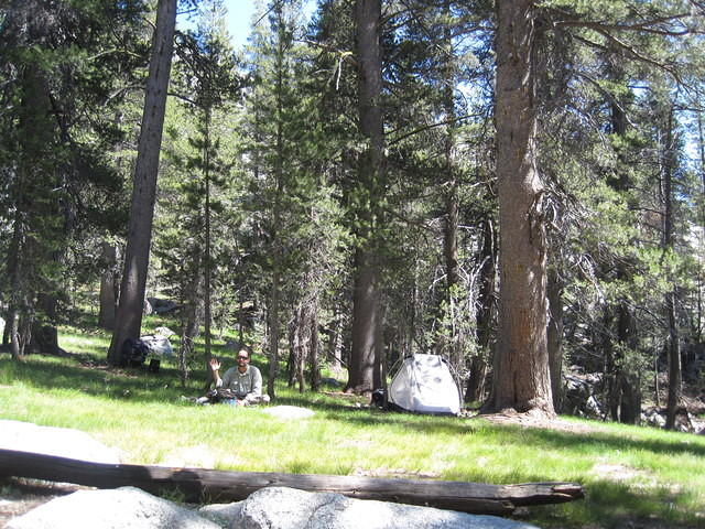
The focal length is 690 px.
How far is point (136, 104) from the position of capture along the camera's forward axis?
2491cm

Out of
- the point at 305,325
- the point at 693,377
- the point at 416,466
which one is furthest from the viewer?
the point at 693,377

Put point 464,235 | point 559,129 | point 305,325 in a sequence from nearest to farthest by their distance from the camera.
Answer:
point 559,129
point 305,325
point 464,235

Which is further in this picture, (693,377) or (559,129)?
(693,377)

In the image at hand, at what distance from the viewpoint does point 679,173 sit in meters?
25.0

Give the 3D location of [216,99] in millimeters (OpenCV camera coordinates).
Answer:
(-2858, -3460, 14477)

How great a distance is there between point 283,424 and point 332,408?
117 inches

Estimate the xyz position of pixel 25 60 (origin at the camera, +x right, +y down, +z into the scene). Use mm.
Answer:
(-6528, -4084, 13773)

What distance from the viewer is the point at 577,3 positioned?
1059cm

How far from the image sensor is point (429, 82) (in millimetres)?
16406

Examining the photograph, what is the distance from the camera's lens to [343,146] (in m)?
14.6

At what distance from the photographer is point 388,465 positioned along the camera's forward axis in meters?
6.85

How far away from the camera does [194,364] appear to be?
58.4ft

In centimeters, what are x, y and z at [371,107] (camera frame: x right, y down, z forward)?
(43, -354, 1555)

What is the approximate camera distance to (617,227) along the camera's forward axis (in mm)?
13297

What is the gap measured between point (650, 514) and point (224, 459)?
152 inches

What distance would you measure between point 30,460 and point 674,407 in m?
23.4

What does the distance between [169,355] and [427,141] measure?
1067 centimetres

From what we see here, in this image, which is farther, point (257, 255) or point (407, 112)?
point (407, 112)

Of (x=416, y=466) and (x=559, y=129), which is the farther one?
(x=559, y=129)

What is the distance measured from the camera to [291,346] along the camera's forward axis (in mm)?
15312

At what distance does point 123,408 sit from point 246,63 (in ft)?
37.5

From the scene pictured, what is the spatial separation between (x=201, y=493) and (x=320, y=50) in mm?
14772
